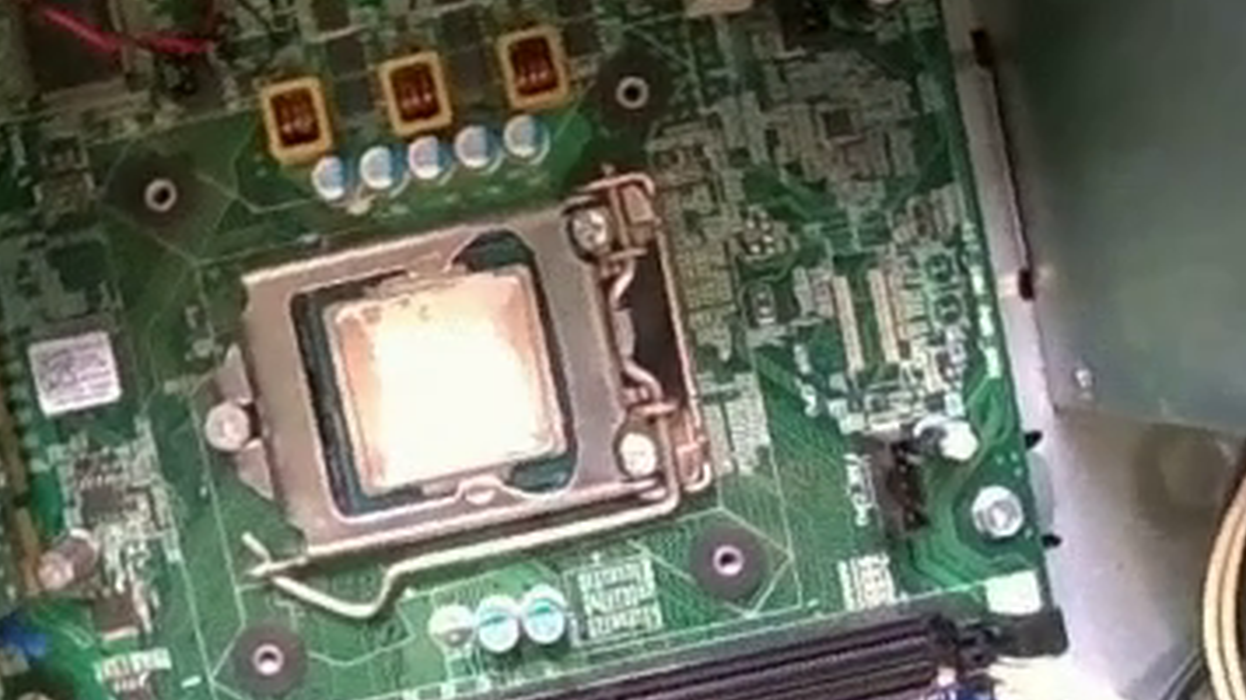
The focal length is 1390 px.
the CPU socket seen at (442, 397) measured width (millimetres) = 51
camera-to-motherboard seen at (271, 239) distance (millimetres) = 216
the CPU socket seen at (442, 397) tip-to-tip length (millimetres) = 73
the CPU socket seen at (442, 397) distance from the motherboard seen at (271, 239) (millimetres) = 37
